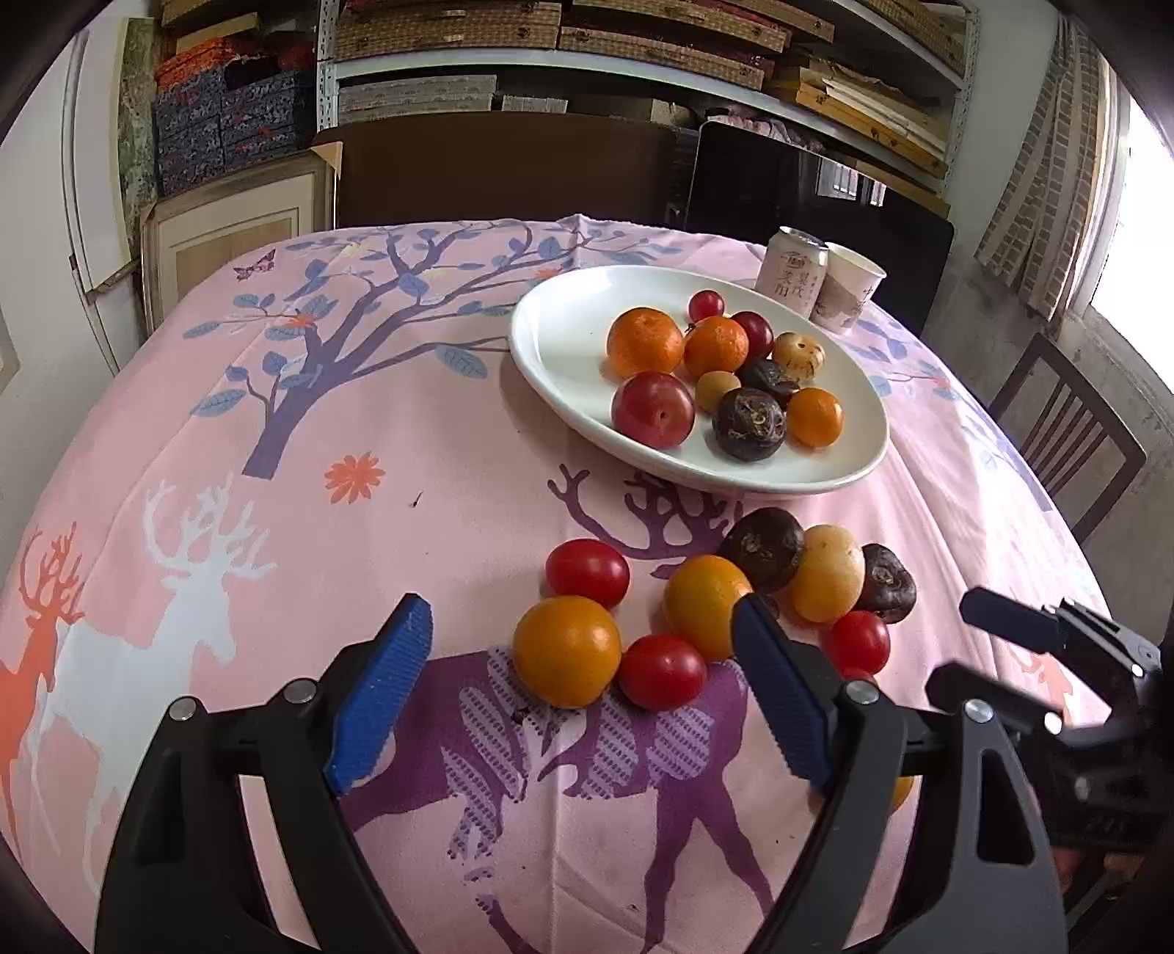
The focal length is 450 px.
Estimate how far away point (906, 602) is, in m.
0.170
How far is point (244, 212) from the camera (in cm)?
72.3
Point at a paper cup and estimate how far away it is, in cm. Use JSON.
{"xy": [853, 276], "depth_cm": 35.2}
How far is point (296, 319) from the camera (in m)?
0.306
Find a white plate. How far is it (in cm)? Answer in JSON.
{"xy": [560, 323], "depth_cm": 29.8}
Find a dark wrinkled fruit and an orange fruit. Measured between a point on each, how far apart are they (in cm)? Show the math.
Dark wrinkled fruit: at (764, 544), depth ≈ 17.2 cm
Orange fruit: at (646, 339), depth ≈ 24.9 cm
Difference across the image ≈ 11.4 cm
Depth difference = 24.9 − 17.2 = 7.7 cm
Straight-line distance = √(difference across the image² + depth difference²) = √(11.4² + 7.7²) = 13.8 cm
